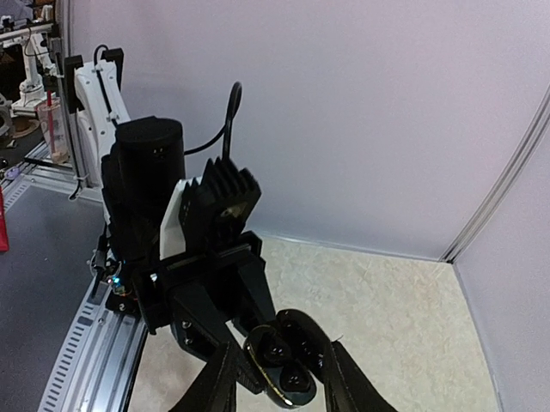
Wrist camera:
nearer the camera, pixel x=476, y=79 or pixel x=406, y=333	pixel x=476, y=79
pixel x=491, y=81 or pixel x=292, y=378 nearer camera	pixel x=292, y=378
distance camera to pixel x=397, y=208	655 mm
pixel x=406, y=333 ↔ pixel x=397, y=208 distance	290 mm
3D distance between pixel x=292, y=378 and pixel x=300, y=26	482 mm
